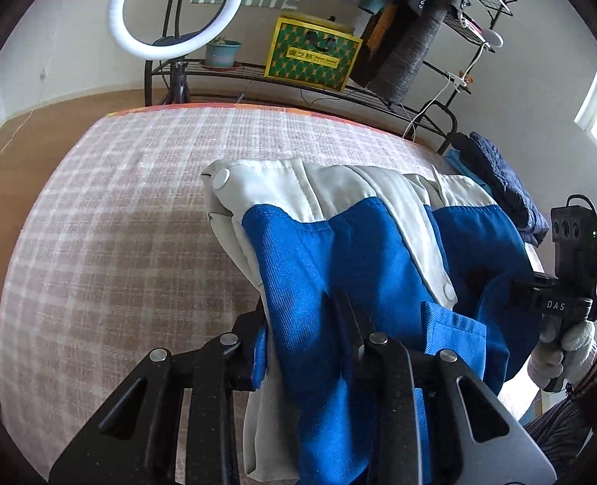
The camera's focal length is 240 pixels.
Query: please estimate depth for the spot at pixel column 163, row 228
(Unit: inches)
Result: Looks like 8.4 in.
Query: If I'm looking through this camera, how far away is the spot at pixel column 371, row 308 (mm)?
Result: Maybe 114 mm.
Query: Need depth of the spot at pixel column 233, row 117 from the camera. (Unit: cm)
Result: About 35.7 cm.
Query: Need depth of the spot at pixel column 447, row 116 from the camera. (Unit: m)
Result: 0.993 m from the camera.
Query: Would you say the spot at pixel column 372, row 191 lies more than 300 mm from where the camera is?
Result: No.
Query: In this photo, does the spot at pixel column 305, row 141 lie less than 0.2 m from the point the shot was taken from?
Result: No.
